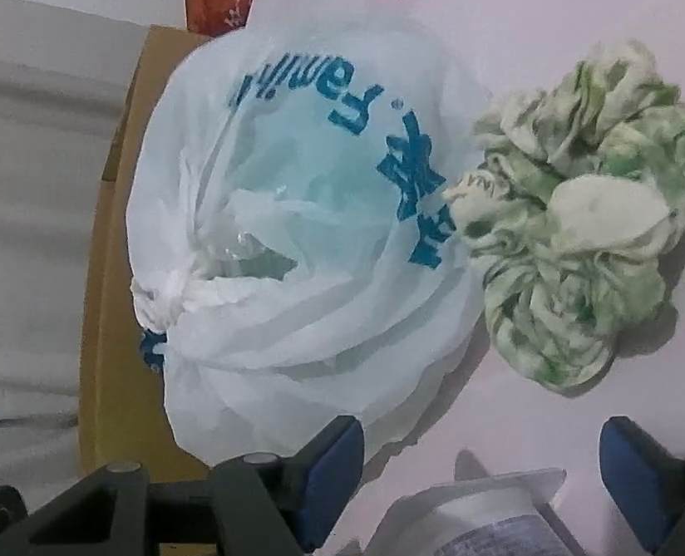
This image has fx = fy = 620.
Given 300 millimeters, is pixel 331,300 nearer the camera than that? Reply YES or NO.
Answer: YES
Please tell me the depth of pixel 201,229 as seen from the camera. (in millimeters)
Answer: I'd estimate 253 millimeters.
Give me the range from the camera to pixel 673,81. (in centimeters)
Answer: The depth is 14.8 centimeters.
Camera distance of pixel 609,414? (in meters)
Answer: Roughly 0.155 meters from the viewpoint.
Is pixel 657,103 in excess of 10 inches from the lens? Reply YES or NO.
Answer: NO
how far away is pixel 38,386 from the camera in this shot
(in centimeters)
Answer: Estimated at 142.3 centimeters.
